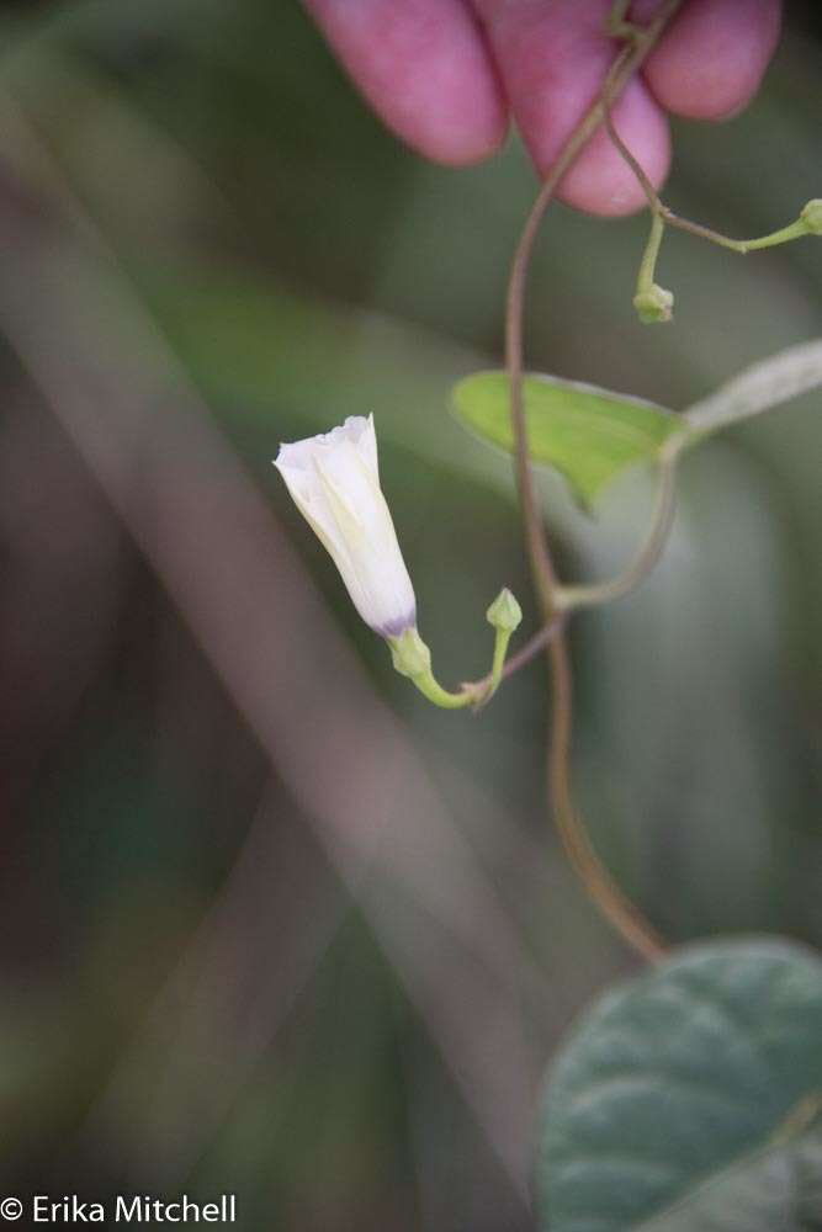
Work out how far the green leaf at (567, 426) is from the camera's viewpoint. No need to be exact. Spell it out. ten inches
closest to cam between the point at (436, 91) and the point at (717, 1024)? the point at (717, 1024)
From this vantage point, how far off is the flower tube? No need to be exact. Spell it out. nine inches
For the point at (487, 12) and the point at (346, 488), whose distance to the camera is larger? the point at (487, 12)
